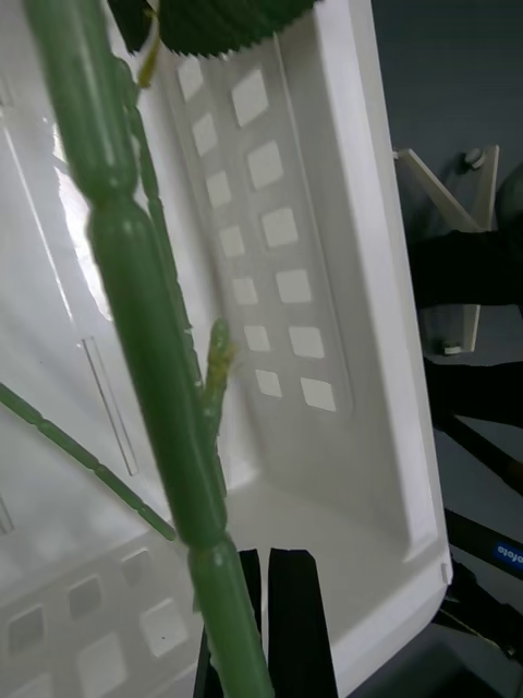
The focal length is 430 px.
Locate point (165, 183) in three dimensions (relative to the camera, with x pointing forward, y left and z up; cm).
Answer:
(21.3, 4.5, 8.3)

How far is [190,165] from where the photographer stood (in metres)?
0.21

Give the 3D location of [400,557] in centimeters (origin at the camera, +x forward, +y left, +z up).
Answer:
(17.6, -6.0, -8.6)

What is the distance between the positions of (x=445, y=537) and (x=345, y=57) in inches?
7.48

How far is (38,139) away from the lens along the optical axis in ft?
0.61

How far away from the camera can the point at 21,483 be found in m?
0.19

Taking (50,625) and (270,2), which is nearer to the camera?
(270,2)

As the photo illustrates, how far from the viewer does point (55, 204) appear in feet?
0.62

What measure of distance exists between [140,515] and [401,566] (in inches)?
5.04

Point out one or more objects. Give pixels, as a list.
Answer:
- thick green stem (142,327)

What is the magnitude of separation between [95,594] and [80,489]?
48mm

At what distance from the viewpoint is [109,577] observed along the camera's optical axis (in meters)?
0.20

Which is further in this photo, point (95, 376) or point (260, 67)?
point (95, 376)

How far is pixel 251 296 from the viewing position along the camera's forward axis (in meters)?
0.21

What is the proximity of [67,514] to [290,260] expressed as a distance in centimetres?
15.9

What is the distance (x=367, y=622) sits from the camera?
15.6 cm

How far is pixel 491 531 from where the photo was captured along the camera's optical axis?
0.54 meters

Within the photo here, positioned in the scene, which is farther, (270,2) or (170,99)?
(170,99)
